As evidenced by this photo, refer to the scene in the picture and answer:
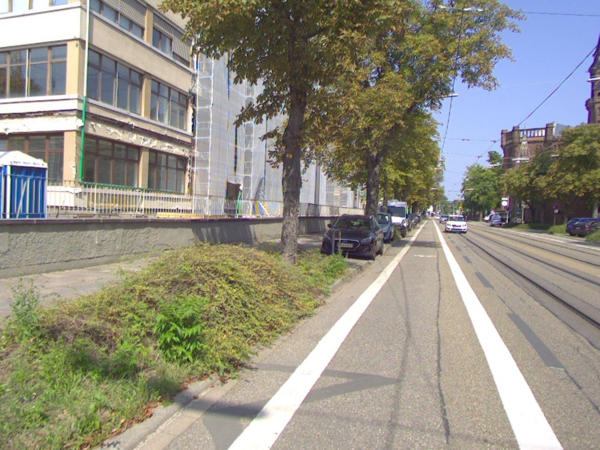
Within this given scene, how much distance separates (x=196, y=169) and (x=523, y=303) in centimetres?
2716

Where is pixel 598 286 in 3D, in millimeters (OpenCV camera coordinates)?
(6168, 1225, 11455)

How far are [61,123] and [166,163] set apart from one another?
911 centimetres

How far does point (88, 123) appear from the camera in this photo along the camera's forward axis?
22.9 meters

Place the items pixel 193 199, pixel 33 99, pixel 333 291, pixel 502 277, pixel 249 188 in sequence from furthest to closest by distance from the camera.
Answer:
1. pixel 249 188
2. pixel 193 199
3. pixel 33 99
4. pixel 502 277
5. pixel 333 291

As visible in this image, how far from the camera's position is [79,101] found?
22139mm

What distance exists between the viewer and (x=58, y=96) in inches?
876

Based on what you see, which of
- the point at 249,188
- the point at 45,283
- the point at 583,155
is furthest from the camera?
the point at 583,155

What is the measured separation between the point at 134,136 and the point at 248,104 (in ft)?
60.5

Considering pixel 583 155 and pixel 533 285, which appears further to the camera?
pixel 583 155

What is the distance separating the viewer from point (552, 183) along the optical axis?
6257cm

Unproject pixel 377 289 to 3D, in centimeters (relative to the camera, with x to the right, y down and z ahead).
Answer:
(147, 119, 1005)

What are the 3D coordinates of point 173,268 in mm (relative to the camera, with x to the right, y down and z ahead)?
(-1545, 509, 5950)

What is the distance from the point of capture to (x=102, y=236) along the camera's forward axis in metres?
10.3

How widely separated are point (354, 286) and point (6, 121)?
2118 centimetres

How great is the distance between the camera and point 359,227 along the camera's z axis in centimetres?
1763

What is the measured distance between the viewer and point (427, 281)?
11345 millimetres

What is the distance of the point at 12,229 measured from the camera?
7.94 meters

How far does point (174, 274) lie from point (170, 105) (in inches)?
1077

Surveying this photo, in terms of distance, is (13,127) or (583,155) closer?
(13,127)

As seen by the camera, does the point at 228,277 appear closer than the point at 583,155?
Yes

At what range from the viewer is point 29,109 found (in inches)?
894

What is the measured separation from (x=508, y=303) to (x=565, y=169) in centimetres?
4961
